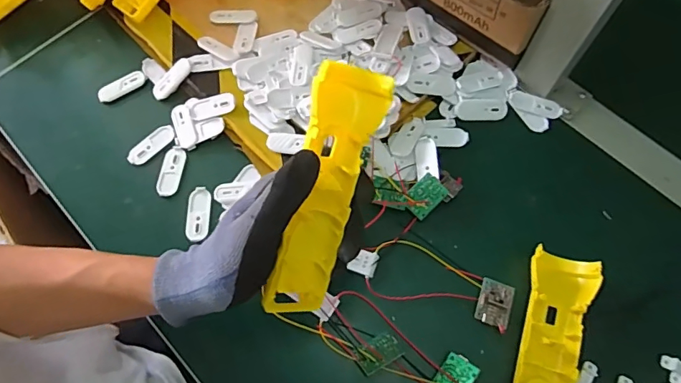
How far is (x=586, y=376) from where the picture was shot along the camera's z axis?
1.217 feet

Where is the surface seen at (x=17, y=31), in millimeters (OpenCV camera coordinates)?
(-351, -174, 507)

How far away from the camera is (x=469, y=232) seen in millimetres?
420

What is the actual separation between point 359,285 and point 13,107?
39.2cm

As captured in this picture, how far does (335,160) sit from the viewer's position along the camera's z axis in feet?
1.00

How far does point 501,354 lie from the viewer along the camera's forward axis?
1.236 feet

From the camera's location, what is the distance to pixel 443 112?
1.509ft

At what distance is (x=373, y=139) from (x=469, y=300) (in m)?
0.16

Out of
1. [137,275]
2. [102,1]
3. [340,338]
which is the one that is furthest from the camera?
[102,1]

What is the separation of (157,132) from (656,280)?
45.9 cm

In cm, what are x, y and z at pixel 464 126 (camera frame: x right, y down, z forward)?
(11.6, -6.1, 45.3)

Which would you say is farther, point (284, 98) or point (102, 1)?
point (102, 1)

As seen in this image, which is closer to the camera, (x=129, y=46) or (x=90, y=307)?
(x=90, y=307)

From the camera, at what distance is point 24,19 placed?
50.8 centimetres

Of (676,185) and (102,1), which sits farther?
(102,1)

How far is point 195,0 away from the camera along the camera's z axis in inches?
20.14

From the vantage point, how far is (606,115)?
455mm

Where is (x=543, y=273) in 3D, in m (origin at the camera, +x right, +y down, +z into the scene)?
(0.167, 0.067, 0.400)

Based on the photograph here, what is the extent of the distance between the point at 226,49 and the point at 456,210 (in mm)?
275

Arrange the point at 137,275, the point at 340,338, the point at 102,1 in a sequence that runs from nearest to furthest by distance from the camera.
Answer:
1. the point at 137,275
2. the point at 340,338
3. the point at 102,1

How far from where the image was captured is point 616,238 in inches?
16.31

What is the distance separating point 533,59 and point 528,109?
46 millimetres

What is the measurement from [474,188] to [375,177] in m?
0.09
